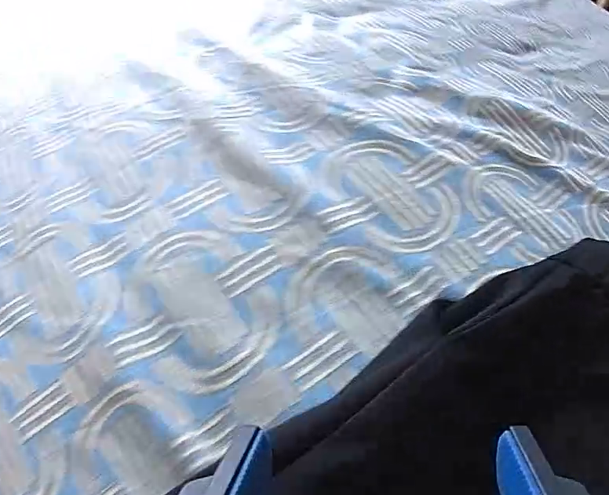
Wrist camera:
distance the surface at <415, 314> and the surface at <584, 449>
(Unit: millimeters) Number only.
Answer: 105
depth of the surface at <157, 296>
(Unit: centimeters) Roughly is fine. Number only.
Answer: 23
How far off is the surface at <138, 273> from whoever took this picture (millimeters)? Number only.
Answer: 242
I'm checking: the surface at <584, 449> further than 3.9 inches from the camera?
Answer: yes
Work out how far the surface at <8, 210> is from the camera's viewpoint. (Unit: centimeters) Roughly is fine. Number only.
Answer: 27
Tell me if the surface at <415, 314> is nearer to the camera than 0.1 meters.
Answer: no
